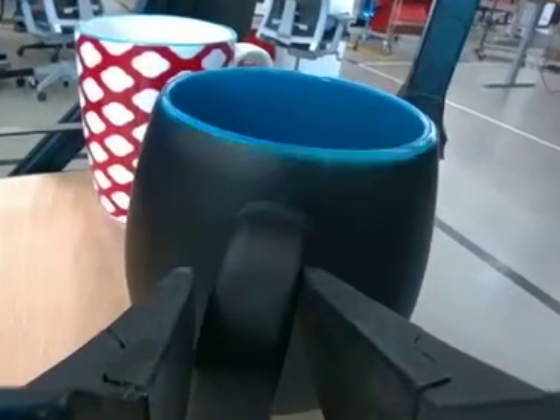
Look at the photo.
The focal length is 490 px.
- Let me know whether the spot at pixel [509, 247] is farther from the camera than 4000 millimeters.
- No.
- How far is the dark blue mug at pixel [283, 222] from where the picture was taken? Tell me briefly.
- About 114 millimeters from the camera.
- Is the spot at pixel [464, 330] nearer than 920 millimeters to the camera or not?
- No.
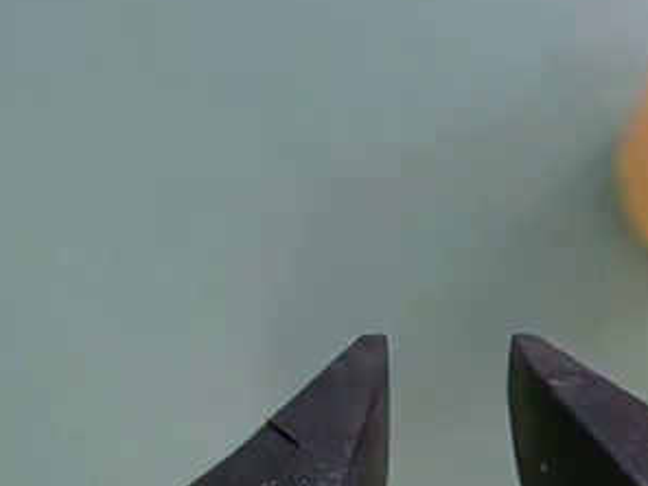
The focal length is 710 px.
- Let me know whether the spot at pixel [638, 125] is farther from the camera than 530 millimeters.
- No.
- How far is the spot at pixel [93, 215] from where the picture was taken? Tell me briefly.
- About 264 millimeters from the camera.
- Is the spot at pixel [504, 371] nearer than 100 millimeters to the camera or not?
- No.
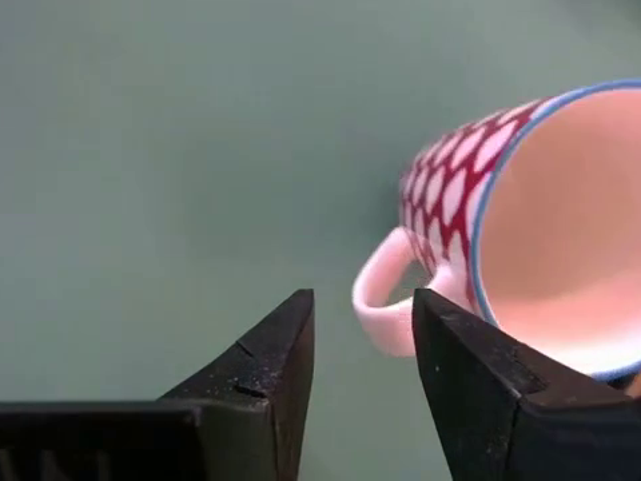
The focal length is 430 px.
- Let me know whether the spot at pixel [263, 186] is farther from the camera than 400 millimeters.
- No.
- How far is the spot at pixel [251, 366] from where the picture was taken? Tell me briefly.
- About 68 millimeters from the camera.
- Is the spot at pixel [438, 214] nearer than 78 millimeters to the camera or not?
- No.
